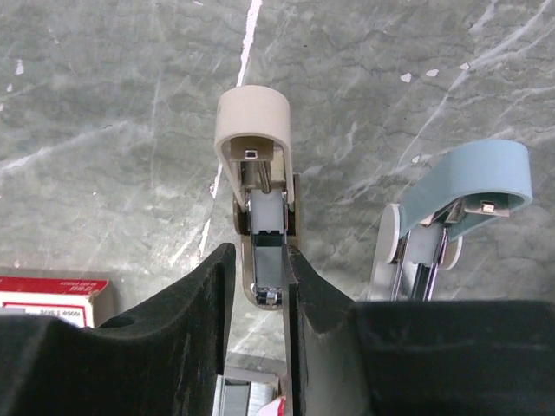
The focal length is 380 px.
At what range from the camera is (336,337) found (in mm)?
43

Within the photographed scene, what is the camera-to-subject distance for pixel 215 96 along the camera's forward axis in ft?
0.548

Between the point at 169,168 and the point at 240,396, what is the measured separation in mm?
120

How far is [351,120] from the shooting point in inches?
6.53

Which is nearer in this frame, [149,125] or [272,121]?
[272,121]

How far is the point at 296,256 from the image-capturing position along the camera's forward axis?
130 mm

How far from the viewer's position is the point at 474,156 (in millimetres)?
105

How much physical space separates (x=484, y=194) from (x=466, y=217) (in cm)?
3.2

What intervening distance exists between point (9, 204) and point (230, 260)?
0.411 feet

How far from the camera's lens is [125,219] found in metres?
0.183

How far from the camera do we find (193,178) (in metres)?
0.176

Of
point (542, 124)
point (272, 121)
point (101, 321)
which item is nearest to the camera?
point (272, 121)

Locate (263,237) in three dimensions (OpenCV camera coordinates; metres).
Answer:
(-0.006, 0.013, 0.161)

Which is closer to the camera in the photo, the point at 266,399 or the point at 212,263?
the point at 212,263

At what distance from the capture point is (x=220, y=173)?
17.5 cm

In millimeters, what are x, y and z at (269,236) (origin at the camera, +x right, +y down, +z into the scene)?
(-4, 12, 160)

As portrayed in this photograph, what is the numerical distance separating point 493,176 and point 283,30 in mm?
105

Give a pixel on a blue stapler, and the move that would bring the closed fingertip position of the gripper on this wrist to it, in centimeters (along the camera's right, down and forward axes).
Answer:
[466,182], offset (6.0, -2.5, -4.5)
